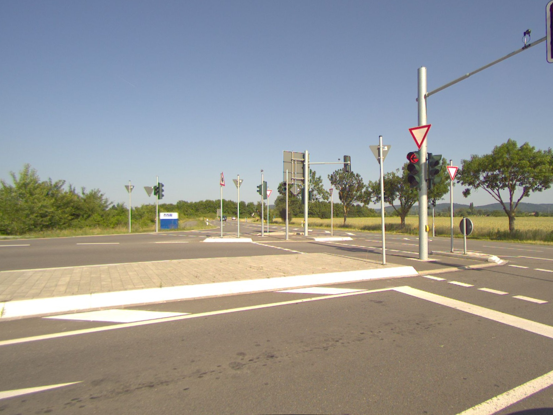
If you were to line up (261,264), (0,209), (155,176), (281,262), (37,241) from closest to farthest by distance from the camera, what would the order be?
(261,264), (281,262), (37,241), (155,176), (0,209)

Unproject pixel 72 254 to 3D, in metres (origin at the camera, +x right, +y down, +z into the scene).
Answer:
(-5.94, 1.33, 10.35)

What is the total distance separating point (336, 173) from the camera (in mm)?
57380

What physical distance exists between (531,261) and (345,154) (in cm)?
1820

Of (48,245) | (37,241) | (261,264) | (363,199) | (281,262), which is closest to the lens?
(261,264)

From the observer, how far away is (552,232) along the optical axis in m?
28.3

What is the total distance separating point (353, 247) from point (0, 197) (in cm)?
3545

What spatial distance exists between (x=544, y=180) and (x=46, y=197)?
47844mm

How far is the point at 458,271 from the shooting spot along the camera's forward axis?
8145mm

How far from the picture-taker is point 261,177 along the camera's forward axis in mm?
24598

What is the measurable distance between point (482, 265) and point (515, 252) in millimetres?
4913

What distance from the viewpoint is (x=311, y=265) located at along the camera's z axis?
792cm

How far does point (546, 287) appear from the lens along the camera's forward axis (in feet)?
21.2

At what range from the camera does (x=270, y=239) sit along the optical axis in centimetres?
1768

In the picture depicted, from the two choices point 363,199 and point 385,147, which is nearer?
point 385,147

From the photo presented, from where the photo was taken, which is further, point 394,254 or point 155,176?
point 155,176

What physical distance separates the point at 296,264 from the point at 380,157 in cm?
356

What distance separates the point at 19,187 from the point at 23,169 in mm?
1631

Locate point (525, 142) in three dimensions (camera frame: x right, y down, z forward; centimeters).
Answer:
(2334, -588, 3058)

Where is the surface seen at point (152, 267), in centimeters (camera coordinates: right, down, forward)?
(-265, 123, 747)

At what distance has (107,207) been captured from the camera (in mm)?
44903

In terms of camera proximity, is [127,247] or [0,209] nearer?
[127,247]

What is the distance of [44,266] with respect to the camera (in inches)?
293
